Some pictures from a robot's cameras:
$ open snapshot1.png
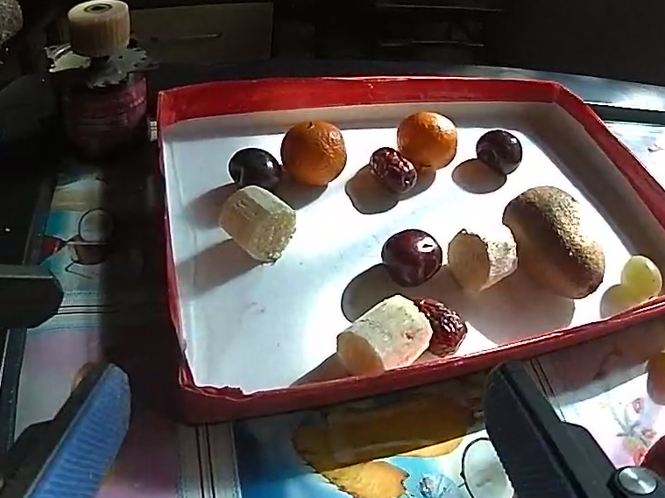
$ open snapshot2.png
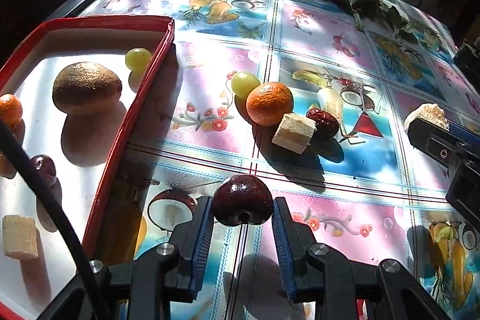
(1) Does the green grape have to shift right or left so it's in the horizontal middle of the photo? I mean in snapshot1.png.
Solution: Left
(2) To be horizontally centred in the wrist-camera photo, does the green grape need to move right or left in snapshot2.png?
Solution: Right
